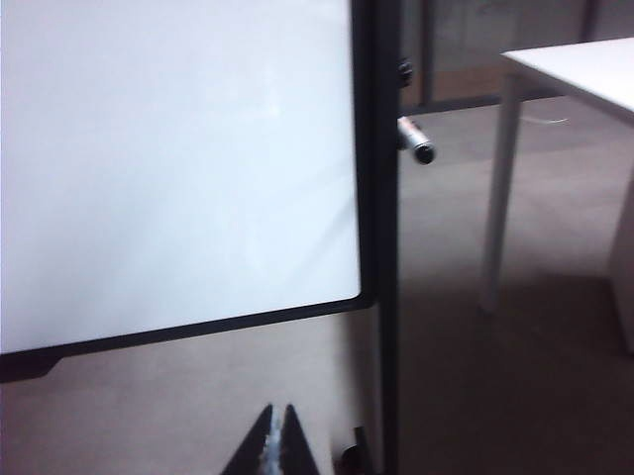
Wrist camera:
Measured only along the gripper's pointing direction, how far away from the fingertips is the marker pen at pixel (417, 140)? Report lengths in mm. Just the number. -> 296
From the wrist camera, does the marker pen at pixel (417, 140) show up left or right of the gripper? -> right
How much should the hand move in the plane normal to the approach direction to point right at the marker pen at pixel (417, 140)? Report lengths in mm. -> right: 81, down: 44
